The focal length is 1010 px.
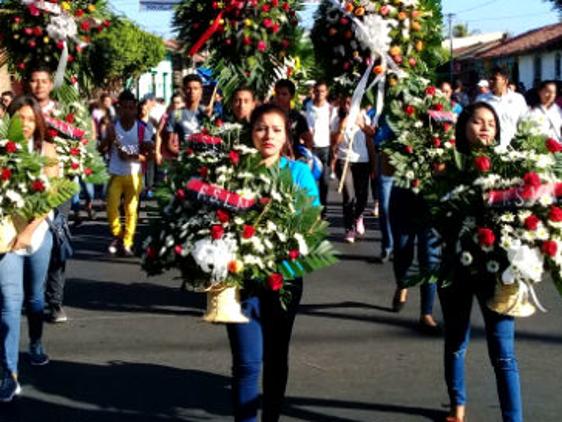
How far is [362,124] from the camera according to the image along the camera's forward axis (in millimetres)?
8707

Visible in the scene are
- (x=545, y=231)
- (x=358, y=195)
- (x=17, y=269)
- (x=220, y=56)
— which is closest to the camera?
(x=545, y=231)

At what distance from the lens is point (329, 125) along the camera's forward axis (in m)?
13.4

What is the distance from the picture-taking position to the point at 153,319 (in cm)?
841

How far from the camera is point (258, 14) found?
8984mm

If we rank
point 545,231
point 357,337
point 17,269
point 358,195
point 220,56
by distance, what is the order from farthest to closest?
point 358,195 → point 220,56 → point 357,337 → point 17,269 → point 545,231

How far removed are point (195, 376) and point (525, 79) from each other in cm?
6492

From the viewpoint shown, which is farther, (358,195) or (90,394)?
(358,195)

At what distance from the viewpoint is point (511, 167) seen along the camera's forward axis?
15.8ft

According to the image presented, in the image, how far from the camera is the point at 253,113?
16.5ft

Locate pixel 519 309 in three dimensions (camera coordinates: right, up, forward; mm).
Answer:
(1142, -473, 4823)

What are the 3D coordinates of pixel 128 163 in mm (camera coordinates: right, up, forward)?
(-1708, 537, 11300)

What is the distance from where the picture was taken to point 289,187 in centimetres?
475

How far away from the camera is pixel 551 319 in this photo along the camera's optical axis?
8.12m

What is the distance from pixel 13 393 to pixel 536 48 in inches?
2150

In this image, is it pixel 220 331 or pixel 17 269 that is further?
pixel 220 331

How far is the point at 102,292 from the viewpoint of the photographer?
9.58 meters

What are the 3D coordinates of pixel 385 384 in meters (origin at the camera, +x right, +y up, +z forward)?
(0.66, -1.09, 6.33)

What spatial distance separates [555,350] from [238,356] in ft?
10.6

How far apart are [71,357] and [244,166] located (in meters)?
2.97

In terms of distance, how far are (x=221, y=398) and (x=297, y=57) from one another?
441 centimetres

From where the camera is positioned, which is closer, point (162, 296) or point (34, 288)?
point (34, 288)

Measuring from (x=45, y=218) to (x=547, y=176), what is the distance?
319cm
